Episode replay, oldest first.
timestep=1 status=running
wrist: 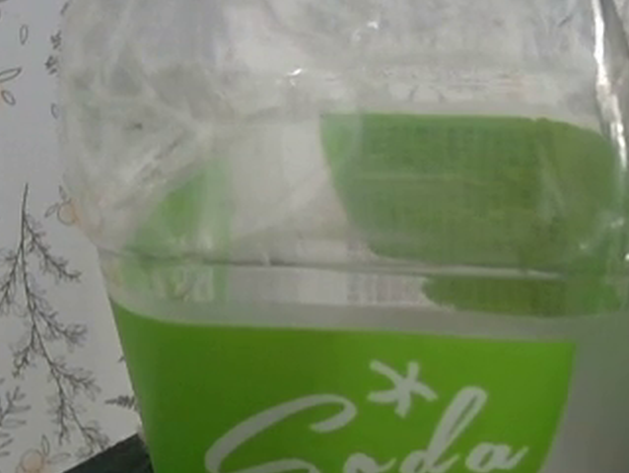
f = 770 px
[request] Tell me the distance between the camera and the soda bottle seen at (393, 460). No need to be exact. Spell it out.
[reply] Sixty-seven millimetres.
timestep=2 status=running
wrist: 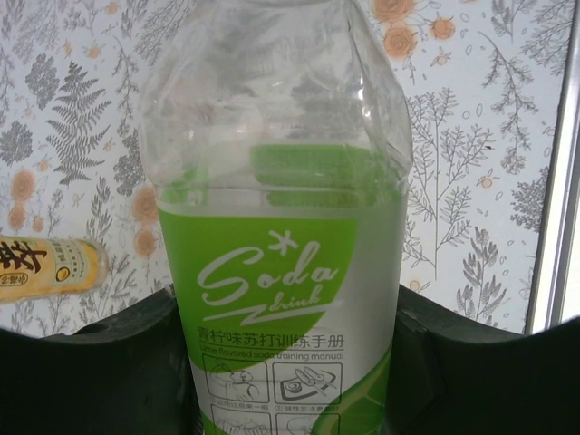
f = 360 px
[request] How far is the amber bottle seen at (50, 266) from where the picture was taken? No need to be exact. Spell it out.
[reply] Three hundred thirty-two millimetres.
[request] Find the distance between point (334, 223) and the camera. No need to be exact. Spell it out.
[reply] Sixty-five millimetres.
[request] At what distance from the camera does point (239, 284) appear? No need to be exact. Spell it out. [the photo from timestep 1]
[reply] Sixty-six millimetres.
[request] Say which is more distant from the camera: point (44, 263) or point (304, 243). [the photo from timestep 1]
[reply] Point (44, 263).
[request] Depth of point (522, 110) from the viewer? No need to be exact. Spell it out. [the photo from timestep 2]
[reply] Two hundred ninety-eight millimetres.
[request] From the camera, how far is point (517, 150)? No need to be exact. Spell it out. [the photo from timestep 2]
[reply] Two hundred ninety-six millimetres.
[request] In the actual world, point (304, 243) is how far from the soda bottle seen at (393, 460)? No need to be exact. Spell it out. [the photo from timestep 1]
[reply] Twenty-one millimetres.
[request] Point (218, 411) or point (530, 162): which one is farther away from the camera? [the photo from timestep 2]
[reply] Point (530, 162).
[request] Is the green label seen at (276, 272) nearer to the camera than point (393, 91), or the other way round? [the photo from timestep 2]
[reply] The green label seen at (276, 272).
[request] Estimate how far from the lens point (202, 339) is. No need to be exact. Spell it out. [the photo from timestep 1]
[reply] Sixty-eight millimetres.
